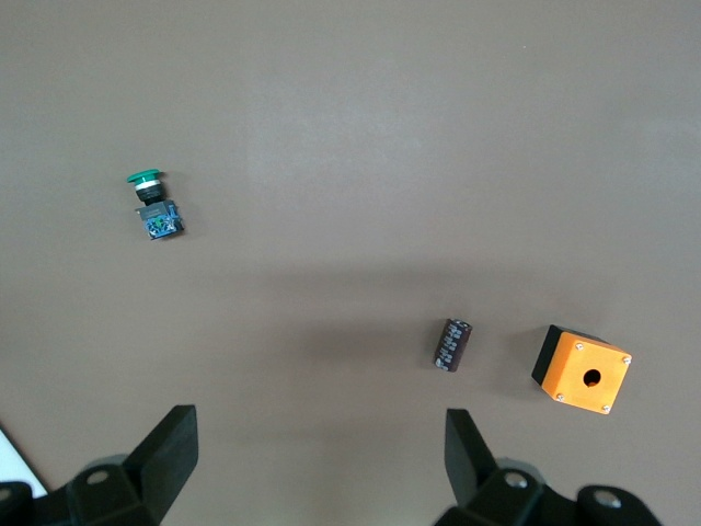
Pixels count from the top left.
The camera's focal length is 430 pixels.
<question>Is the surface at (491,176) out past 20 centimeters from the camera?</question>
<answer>Yes</answer>
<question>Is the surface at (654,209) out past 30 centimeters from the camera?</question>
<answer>Yes</answer>
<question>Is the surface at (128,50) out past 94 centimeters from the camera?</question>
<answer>No</answer>
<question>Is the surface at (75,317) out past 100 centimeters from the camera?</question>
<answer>No</answer>
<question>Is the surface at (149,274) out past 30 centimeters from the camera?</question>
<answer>Yes</answer>
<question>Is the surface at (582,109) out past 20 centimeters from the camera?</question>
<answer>Yes</answer>
